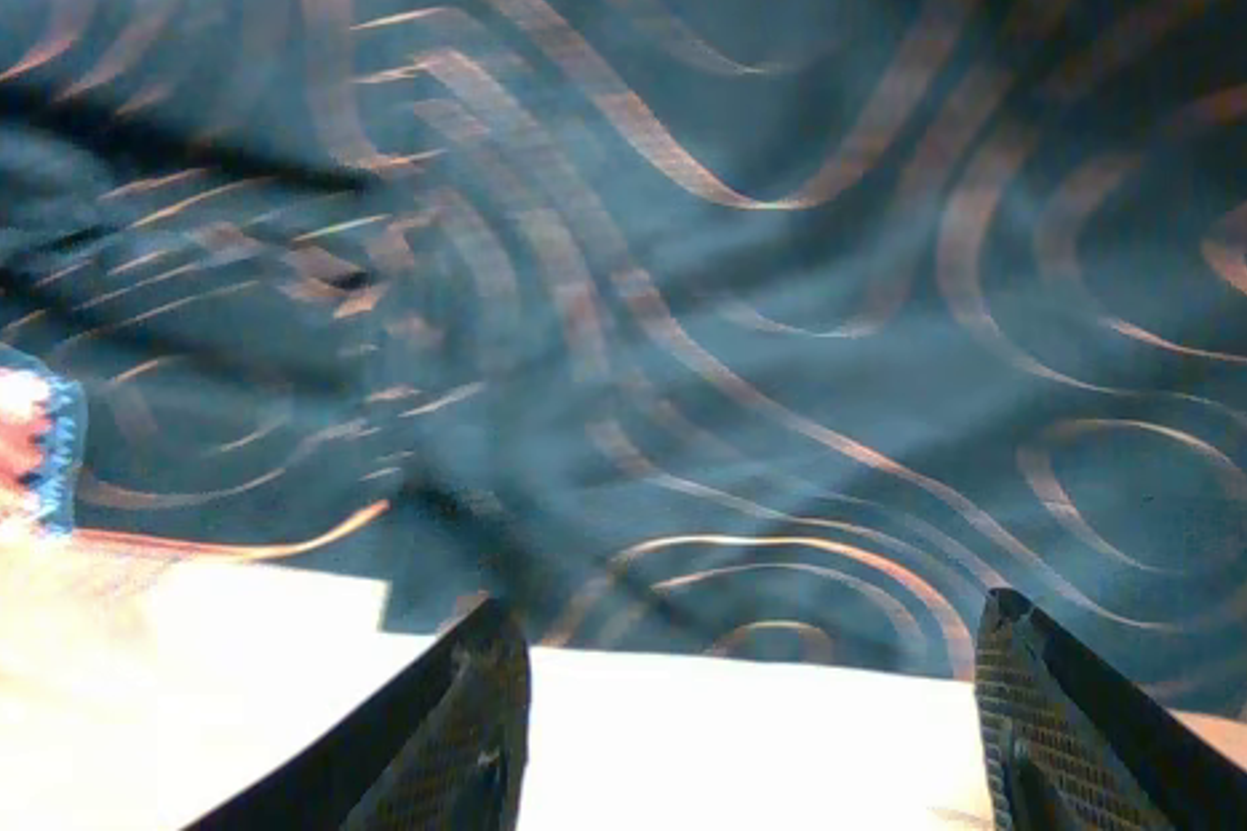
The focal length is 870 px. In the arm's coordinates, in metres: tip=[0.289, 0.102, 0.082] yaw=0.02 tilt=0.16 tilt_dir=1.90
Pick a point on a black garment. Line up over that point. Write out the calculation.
Black garment: at (706, 257)
Where the gripper would land: (772, 389)
Error right in the picture ≈ -0.014 m
Error up in the picture ≈ 0.028 m
Picture right, in the arm's axes = (cos(yaw), sin(yaw)) = (cos(0.02), sin(0.02)) = (1.000, 0.020)
Picture up, in the arm's axes = (-sin(yaw), cos(yaw)) = (-0.020, 1.000)
Move = error right × picture right + error up × picture up = -0.014 × (1.000, 0.020) + 0.028 × (-0.020, 1.000) = (-0.015, 0.028) m
Target = tip + move = (0.289, 0.102) + (-0.015, 0.028) = (0.274, 0.130) m
Length of the move = √((-0.015)² + 0.028²) = 0.032 m
Lined up already (within 0.02 m)? 0.032 ≥ 0.02, so no
